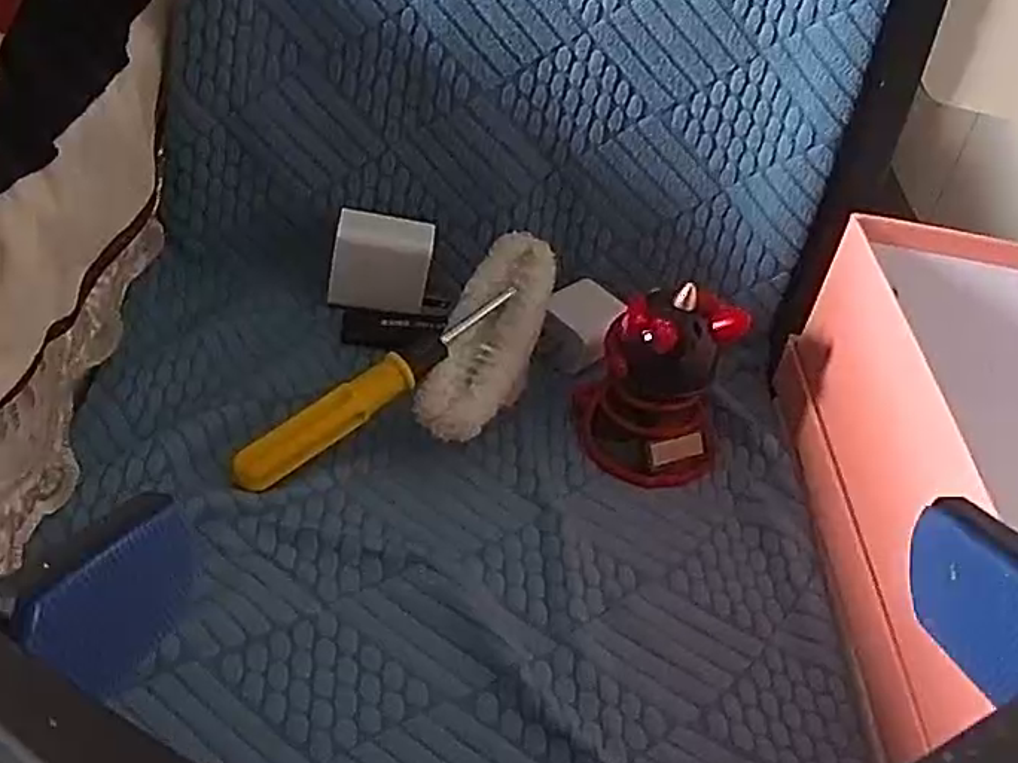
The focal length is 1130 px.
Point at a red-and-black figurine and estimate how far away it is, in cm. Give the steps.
Pixel: (655, 393)
Opposite edges: (629, 483), (683, 287)
Apparent span = sqrt((683 - 629)^2 + (483 - 287)^2) = 203 px
Actual span: about 10.2 cm
Distance = focal length * actual span / apparent span = 1130 * 10.2 / 203 = 56.8 cm
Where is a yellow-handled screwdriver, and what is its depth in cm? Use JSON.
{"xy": [320, 423], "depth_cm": 49.0}
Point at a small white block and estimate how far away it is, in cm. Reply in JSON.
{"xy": [584, 319], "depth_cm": 60.5}
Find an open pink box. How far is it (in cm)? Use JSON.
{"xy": [871, 475], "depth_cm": 50.4}
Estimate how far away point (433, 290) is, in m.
0.622
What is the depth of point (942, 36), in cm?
55.5
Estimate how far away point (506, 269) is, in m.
0.552
